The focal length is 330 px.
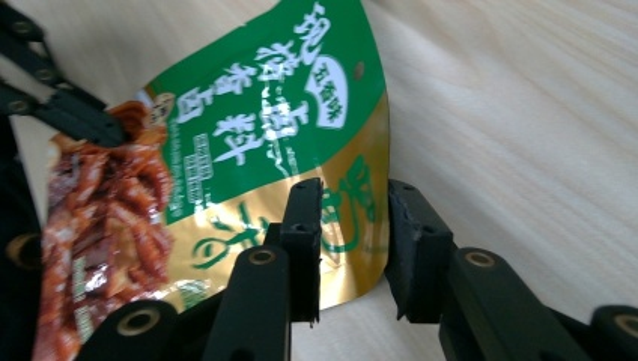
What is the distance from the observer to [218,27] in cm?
21.1

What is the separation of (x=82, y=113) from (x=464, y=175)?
20.0cm

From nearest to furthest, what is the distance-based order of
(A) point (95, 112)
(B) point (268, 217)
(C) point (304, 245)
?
1. (C) point (304, 245)
2. (B) point (268, 217)
3. (A) point (95, 112)

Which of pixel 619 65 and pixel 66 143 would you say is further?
pixel 66 143

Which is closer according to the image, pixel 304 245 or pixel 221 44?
pixel 304 245

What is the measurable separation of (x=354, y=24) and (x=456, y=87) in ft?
0.183

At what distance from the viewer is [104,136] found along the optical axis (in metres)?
0.188

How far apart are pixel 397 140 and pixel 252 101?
0.077m

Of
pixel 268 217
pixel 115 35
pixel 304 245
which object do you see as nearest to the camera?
pixel 304 245

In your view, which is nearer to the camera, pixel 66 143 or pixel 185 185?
pixel 185 185

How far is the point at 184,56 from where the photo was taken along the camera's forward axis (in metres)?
0.216

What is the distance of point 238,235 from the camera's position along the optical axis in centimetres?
14.9

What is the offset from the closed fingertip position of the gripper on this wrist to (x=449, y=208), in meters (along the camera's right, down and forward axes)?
(0.043, 0.005, 0.017)

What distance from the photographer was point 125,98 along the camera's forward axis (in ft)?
0.743

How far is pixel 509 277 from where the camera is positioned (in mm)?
61

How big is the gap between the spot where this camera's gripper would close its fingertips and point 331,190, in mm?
29

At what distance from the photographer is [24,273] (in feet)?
0.908

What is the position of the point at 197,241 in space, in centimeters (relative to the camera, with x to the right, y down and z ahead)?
(-5.7, 2.9, 15.5)

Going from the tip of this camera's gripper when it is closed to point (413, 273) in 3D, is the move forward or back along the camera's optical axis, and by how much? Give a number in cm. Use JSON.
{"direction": "back", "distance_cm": 3.8}

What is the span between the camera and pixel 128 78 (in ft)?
0.761

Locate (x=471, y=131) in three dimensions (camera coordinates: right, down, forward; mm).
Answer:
(63, -20, 135)

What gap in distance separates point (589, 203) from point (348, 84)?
102mm

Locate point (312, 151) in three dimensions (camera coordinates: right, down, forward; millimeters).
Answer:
(-3, -13, 150)

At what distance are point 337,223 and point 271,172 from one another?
0.132 ft

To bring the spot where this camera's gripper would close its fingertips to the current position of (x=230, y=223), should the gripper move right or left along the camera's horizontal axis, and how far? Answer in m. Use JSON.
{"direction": "left", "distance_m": 0.049}

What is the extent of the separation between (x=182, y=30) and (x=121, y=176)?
109mm

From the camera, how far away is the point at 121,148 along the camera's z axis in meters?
0.198
